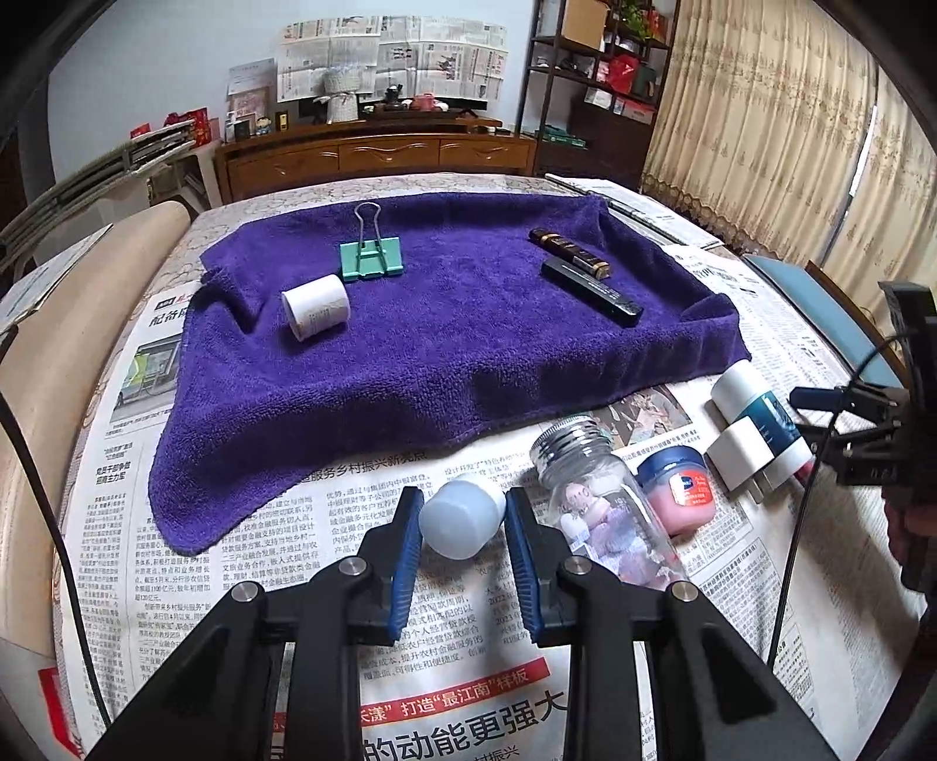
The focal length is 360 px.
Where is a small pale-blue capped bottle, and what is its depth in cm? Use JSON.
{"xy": [460, 519], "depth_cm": 10.0}
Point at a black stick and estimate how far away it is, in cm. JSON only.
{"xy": [591, 292], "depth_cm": 22.8}
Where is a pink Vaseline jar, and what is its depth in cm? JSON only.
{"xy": [680, 486], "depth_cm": 12.9}
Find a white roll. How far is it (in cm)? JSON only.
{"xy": [315, 305], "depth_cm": 17.0}
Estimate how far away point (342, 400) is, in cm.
12.3
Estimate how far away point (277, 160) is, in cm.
136.0
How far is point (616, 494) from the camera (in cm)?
11.1
